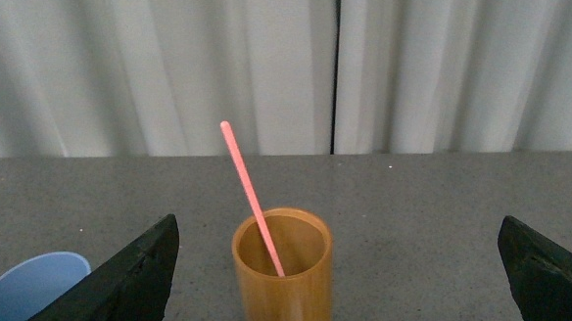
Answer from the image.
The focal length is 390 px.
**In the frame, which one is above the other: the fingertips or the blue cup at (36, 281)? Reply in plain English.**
In the frame, the fingertips are above the blue cup at (36, 281).

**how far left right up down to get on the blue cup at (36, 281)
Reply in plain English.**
235 millimetres left and 203 millimetres down in the gripper's own frame.

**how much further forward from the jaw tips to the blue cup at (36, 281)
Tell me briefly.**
Roughly 150 millimetres.

